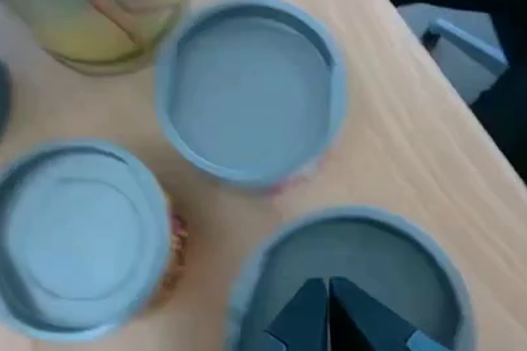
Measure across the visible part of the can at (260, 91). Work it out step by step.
Physical size ≈ 6.2 cm
Edges: (155, 91), (344, 91)
Size in pixels = 344 - 155 = 189 px
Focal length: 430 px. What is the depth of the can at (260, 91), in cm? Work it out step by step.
Depth = focal length * physical size / size in pixels = 430 * 6.2 / 189 = 14.1 cm
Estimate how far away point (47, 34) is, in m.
0.145
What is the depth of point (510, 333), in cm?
16.0
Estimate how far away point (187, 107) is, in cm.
14.6
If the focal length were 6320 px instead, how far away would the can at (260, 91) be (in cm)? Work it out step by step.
Depth = focal length * physical size / size in pixels = 6320 * 6.2 / 189 = 207.3 cm
